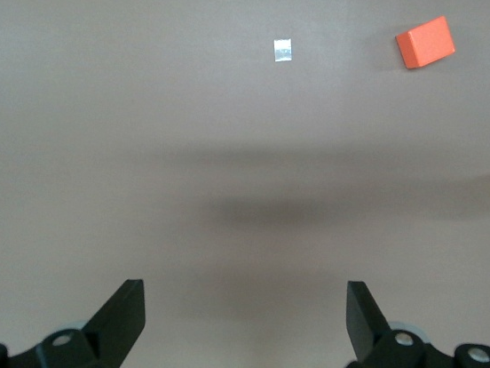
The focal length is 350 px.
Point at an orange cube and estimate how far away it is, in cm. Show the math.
Position in the image: (428, 43)
Edges: (419, 26), (433, 60)
Apparent span = √((433 − 419)² + (60 − 26)²) = 37 px
True span ≈ 4.8 cm
Distance = focal length × true span ÷ apparent span = 350 × 4.8 ÷ 37 = 45.4 cm
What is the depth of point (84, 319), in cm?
59.7
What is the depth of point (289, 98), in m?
0.506
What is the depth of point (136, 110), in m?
0.516
